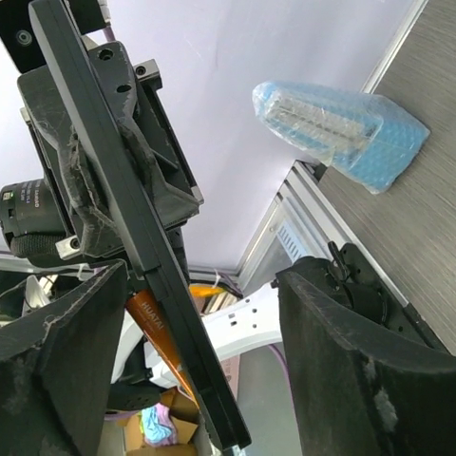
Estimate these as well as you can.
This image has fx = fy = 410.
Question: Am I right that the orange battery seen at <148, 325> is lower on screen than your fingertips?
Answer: Yes.

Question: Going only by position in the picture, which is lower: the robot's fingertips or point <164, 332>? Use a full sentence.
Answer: In the picture, point <164, 332> appears lower than the robot's fingertips.

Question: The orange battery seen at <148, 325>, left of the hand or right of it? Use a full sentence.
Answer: To grasp the orange battery seen at <148, 325>, the jaws have to slide left.

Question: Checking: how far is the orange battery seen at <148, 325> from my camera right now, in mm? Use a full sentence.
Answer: From the lens, the orange battery seen at <148, 325> is about 133 millimetres away.

